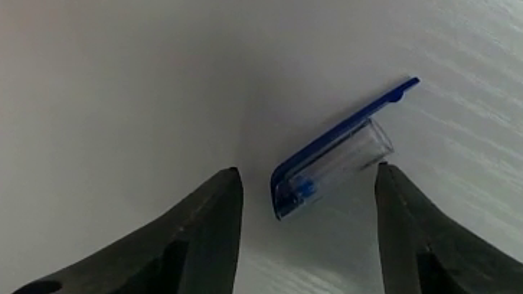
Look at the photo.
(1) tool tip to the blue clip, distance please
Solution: 0.4 inches.
